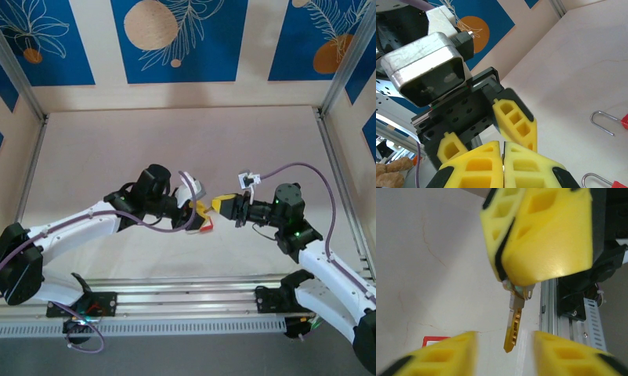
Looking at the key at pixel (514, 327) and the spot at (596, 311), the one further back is the spot at (596, 311).
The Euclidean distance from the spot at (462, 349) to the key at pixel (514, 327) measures 2.5 cm.
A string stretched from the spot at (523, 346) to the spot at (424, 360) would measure 24.8 cm.
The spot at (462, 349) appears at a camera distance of 6.8 cm.
